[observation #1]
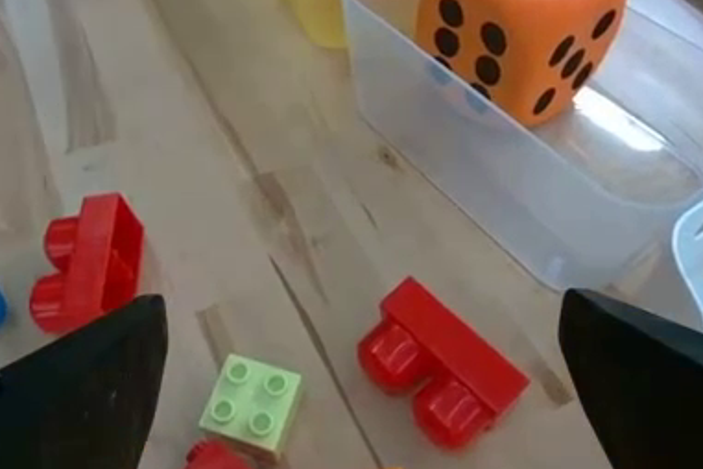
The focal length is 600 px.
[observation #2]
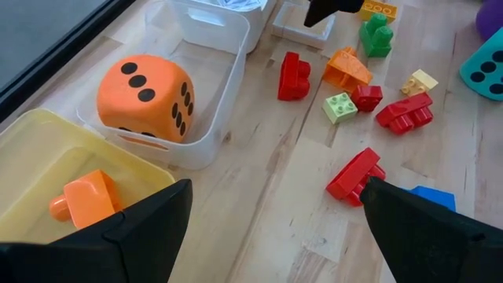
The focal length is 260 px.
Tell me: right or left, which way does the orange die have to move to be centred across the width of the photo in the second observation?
right
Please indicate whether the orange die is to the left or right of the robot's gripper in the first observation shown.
right
